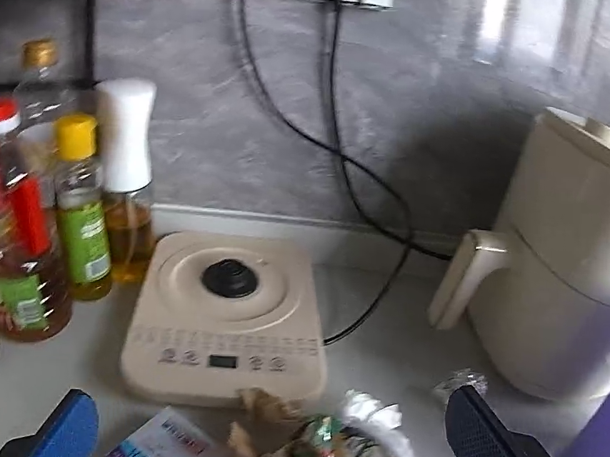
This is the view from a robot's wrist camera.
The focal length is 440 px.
In a frame centered on the cream air fryer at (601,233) with image x pointing right, is the x coordinate of the cream induction cooker negative or positive?
=> negative
From which side of the photo should a sideways-moving cover start so that the cream air fryer stays visible longer than the cream induction cooker, left or right?
=> left
In top-left-origin pixel coordinates, is the y of the cream induction cooker minus the y of the cream air fryer positive or negative?
=> positive
If the items were numbered upward starting from the bottom of the picture, which of the cream air fryer or the cream induction cooker gets the larger number?
=> the cream air fryer
